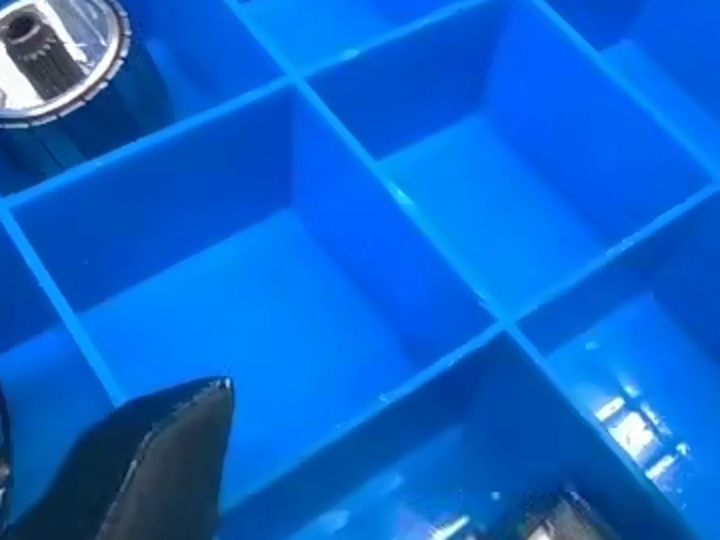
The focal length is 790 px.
Query: I need to know if pixel (677,351) is closer than 11 inches to the camera. Yes or no?
Result: yes
Query: Distance of pixel (681,177) from camera < 3 inches? Yes or no?
Result: no
Query: In the actual world, pixel (677,351) is how far from pixel (681,177)?
Result: around 1.4 inches
Query: I'd like the distance from the camera to pixel (393,55).
Result: around 5.7 inches
